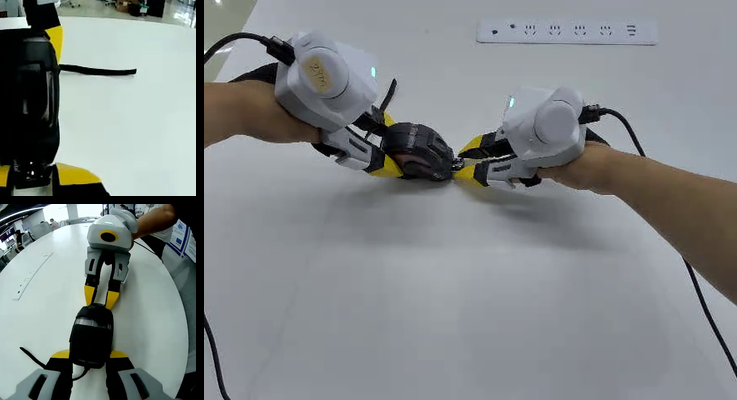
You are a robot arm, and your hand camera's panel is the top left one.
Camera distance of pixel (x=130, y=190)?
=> 0.135 m
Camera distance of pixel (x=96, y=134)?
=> 0.174 m
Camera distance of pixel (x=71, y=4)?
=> 4.306 m
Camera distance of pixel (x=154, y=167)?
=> 0.156 m
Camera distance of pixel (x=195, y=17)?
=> 4.672 m
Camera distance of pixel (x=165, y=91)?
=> 0.259 m
